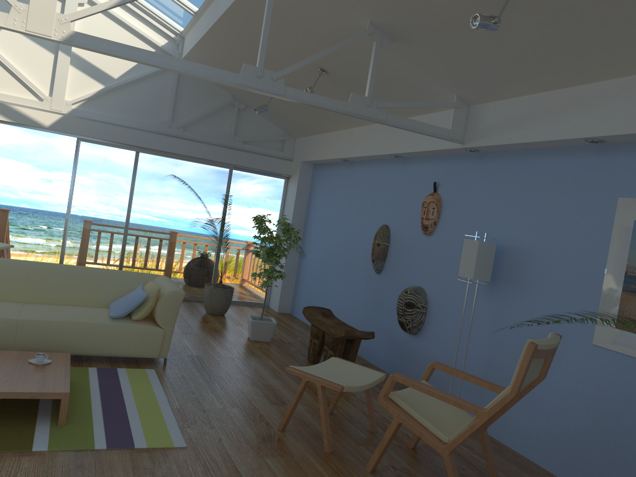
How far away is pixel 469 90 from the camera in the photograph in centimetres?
437

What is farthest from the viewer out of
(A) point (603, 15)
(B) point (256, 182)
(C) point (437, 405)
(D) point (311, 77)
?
(B) point (256, 182)

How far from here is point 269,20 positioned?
151 inches

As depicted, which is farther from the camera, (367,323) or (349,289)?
(349,289)

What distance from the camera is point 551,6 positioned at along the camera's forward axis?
3072 mm

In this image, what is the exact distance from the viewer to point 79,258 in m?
7.16

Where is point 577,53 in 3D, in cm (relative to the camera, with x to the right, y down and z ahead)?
(157, -111, 332)

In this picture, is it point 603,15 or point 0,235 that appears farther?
point 0,235

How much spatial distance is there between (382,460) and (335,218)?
4.02m

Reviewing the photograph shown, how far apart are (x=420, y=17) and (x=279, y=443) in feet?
9.76

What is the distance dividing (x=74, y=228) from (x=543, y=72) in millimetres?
5857

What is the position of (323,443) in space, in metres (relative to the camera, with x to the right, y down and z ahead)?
(0.03, 1.32, 3.55)

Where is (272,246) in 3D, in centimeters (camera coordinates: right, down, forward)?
(-50, 9, 610)

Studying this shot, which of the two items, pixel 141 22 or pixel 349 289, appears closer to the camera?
pixel 349 289

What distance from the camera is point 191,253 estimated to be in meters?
7.75

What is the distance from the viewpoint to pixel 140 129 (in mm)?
7323

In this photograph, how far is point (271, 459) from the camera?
3203mm

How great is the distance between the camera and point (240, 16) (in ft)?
17.1

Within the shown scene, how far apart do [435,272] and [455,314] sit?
1.57ft

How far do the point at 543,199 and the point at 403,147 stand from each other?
176 cm

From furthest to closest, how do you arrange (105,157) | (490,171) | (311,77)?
1. (105,157)
2. (311,77)
3. (490,171)

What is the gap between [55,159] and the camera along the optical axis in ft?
42.2

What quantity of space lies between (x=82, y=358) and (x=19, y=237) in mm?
9638
